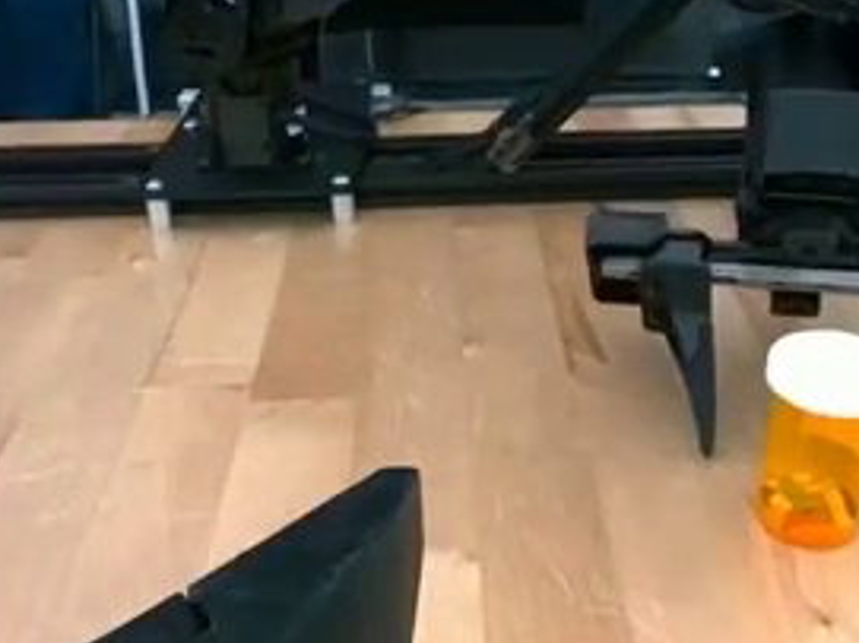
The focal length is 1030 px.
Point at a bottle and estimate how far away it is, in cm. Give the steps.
Pixel: (828, 432)
Endpoints: (822, 550), (838, 332)
Size in the image = √((838 − 822)² + (550 − 332)²) = 219 px
Physical size ≈ 7.8 cm
Depth = focal length × physical size ÷ size in the image = 1030 × 7.8 ÷ 219 = 36.7 cm
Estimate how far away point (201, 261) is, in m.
0.555
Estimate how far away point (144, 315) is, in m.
0.503
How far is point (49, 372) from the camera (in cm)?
45.9
